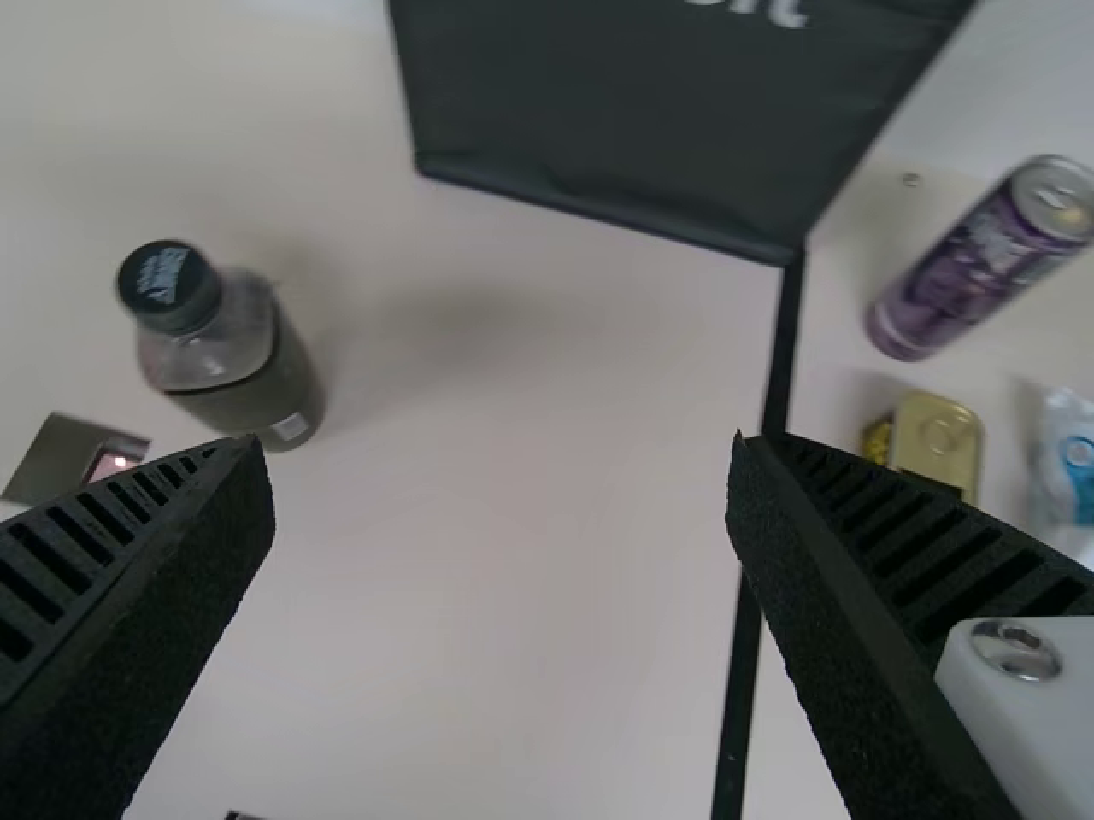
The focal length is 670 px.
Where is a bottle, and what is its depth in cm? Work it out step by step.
Pixel: (223, 351)
Endpoints: (149, 382), (283, 314)
Size in pixels = √((283 − 149)² + (382 − 314)²) = 150 px
Physical size ≈ 6.9 cm
Depth = focal length × physical size ÷ size in pixels = 670 × 6.9 ÷ 150 = 30.8 cm
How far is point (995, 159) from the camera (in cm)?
52.9
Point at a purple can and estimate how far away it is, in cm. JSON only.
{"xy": [1031, 226], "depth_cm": 34.7}
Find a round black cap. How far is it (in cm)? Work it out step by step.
Pixel: (168, 286)
Endpoints: (138, 250), (200, 325)
Size in pixels = √((200 − 138)² + (325 − 250)²) = 97 px
Physical size ≈ 4.0 cm
Depth = focal length × physical size ÷ size in pixels = 670 × 4.0 ÷ 97 = 27.6 cm
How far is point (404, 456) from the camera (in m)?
0.429
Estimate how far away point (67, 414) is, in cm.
42.4
